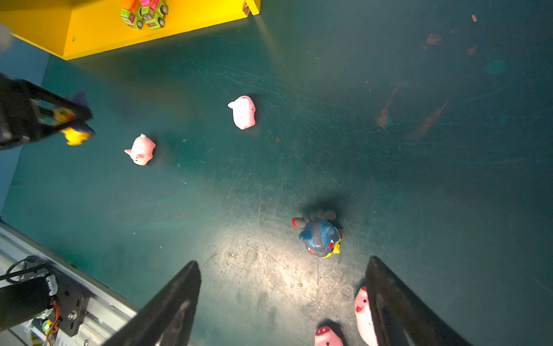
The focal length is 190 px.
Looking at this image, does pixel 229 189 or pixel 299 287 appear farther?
pixel 229 189

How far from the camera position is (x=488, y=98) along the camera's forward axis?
0.21 meters

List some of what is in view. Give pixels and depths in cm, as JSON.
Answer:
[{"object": "blue-hooded yellow figurine", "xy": [320, 237], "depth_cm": 18.5}]

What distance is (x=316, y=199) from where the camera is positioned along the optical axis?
0.25 meters

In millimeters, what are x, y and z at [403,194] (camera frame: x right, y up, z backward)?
(143, -38, -221)

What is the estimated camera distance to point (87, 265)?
0.36m

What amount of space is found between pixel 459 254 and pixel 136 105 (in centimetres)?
53.2

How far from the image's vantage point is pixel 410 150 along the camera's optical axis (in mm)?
225

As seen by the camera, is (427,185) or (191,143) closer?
(427,185)

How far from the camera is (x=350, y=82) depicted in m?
0.26

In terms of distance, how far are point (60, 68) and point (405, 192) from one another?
30.40 inches

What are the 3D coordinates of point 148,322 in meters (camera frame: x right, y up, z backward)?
(-0.040, -0.047, -0.060)

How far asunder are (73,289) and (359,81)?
57.0cm

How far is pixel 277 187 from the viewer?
268mm

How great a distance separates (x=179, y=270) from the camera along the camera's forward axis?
298 millimetres

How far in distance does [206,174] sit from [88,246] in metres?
0.28

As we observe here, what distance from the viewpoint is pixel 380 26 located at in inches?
9.99

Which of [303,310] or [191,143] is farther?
[191,143]
